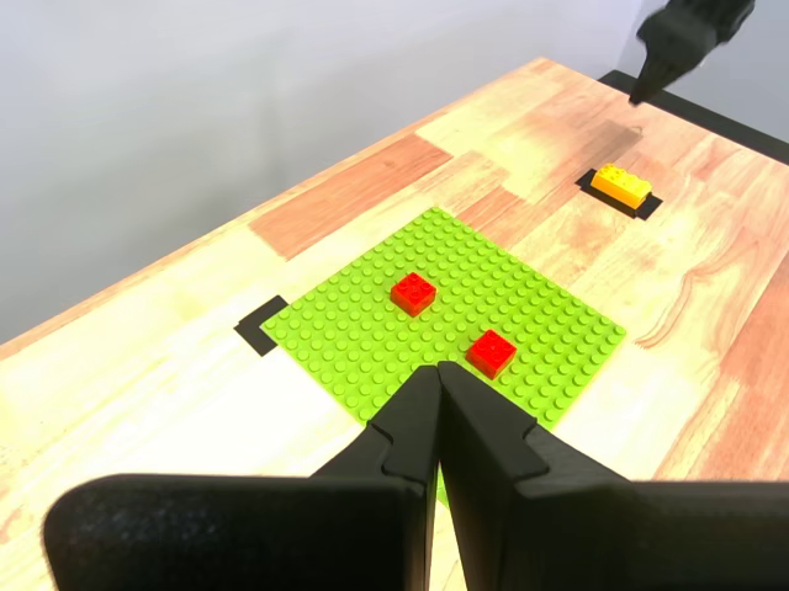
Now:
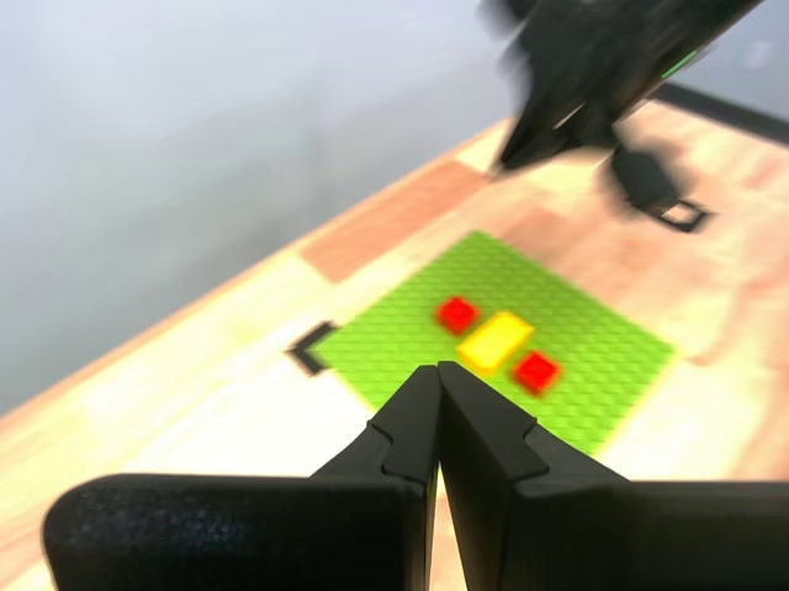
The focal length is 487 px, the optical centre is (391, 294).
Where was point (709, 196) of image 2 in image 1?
[661, 183]
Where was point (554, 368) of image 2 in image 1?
[508, 349]
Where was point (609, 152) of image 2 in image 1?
moved
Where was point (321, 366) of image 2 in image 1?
[270, 343]
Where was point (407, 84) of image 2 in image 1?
[368, 56]
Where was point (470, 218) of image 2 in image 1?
[429, 195]
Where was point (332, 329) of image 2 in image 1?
[282, 305]
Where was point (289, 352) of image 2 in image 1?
[237, 329]
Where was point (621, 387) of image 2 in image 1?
[573, 368]
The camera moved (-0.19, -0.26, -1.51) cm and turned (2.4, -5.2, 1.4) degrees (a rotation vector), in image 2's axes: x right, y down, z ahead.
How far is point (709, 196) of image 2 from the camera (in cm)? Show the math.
Same point in image 1: (661, 183)
Lens distortion: small
Without the rotation = (661, 183) rotated by (-2.4, 5.2, -1.4) degrees = (716, 191)
Parallax in x = 716 − 709 = 7 px, too small to triangulate
Depth ≈ 62.6 cm
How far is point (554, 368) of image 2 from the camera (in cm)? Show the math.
Same point in image 1: (508, 349)
Lens distortion: small
Without the rotation = (508, 349) rotated by (-2.4, 5.2, -1.4) degrees = (558, 368)
Parallax in x = 558 − 554 = 4 px, too small to triangulate
Depth ≈ 43.2 cm
